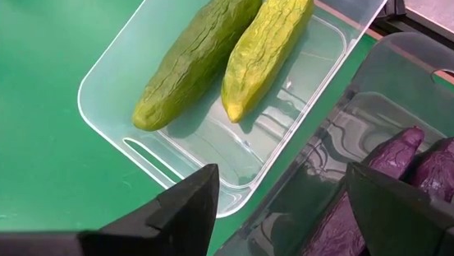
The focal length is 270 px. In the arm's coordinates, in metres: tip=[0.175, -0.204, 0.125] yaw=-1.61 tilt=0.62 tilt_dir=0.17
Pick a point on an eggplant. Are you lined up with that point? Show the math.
Eggplant: at (334, 248)
Where the gripper would land if it went straight down: (286, 186)
Offset right in the image ~ 0.032 m
Offset up in the image ~ -0.042 m
Image right, in the arm's axes = (cos(yaw), sin(yaw)) = (cos(-1.61), sin(-1.61)) = (-0.039, -0.999)
Image up, in the arm's axes = (-sin(yaw), cos(yaw)) = (0.999, -0.039)
Move = offset right * image right + offset up * image up = 0.032 * (-0.039, -0.999) + (-0.042) * (0.999, -0.039) = (-0.043, -0.030) m
Target = tip + move = (0.175, -0.204) + (-0.043, -0.030) = (0.132, -0.234) m
Distance to move = sqrt((-0.043)**2 + (-0.030)**2) = 0.052 m
Lined up (within 0.02 m)? 0.052 >= 0.02, so no
